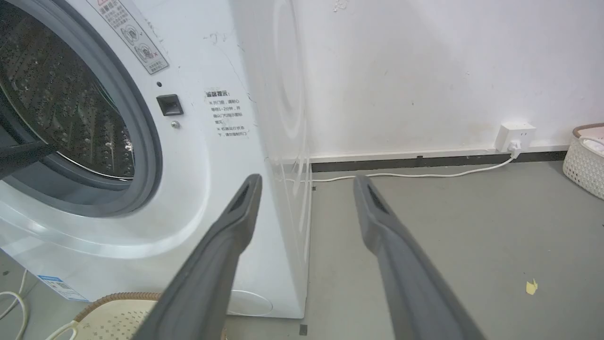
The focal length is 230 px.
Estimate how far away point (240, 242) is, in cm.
8.0
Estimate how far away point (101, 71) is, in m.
0.224
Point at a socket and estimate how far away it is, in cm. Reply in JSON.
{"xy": [515, 131], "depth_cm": 72.4}
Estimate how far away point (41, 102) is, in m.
0.405
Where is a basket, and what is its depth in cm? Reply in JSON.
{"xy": [110, 320], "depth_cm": 42.9}
